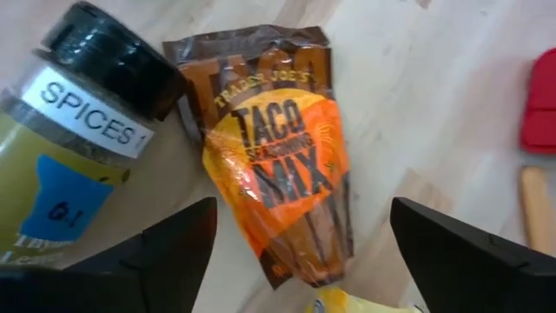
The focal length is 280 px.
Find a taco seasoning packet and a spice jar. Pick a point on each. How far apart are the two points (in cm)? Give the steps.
Taco seasoning packet: pixel (261, 112), depth ≈ 13.0 cm
Spice jar: pixel (89, 98), depth ≈ 8.4 cm
Offset across the image ≈ 4.9 cm
Depth offset = 13.0 - 8.4 = 4.6 cm
Distance = sqrt(offset across the image^2 + depth offset^2) = sqrt(4.9^2 + 4.6^2) = 6.7 cm
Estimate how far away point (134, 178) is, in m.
0.129
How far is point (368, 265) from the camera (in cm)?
16.3
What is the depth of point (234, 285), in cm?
14.4
